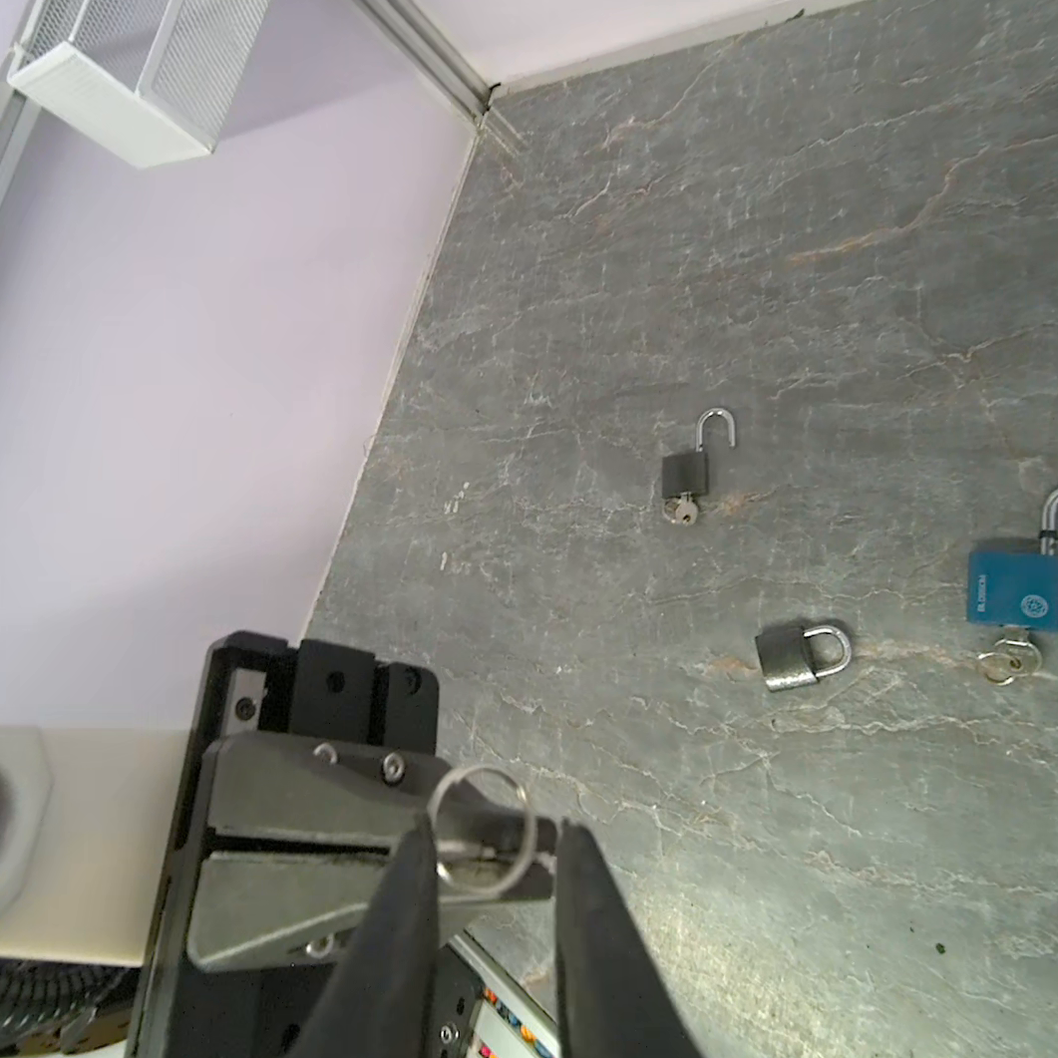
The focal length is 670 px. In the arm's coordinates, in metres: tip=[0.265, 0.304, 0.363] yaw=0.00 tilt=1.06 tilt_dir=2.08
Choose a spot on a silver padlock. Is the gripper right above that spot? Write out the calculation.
Silver padlock: pixel (787, 664)
Spot straight below the gripper: (488, 865)
Gap right in the picture: about -0.060 m (measured in the arm's xy plane; from this camera angle, the point appears right of the landing spot)
Gap up in the picture: about 0.070 m
Picture right, in the arm's axes = (cos(yaw), sin(yaw)) = (cos(0.00), sin(0.00)) = (1.000, 0.000)
Picture up, in the arm's axes = (-sin(yaw), cos(yaw)) = (0.000, 1.000)
Move = gap right * picture right + gap up * picture up = -0.060 * (1.000, 0.000) + 0.070 * (0.000, 1.000) = (-0.060, 0.070) m
Goal = tip + move = (0.265, 0.304) + (-0.060, 0.070) = (0.205, 0.374) m
Distance to move = sqrt((-0.060)^2 + 0.070^2) = 0.092 m
Lined up (within 0.02 m)? 0.092 >= 0.02, so no
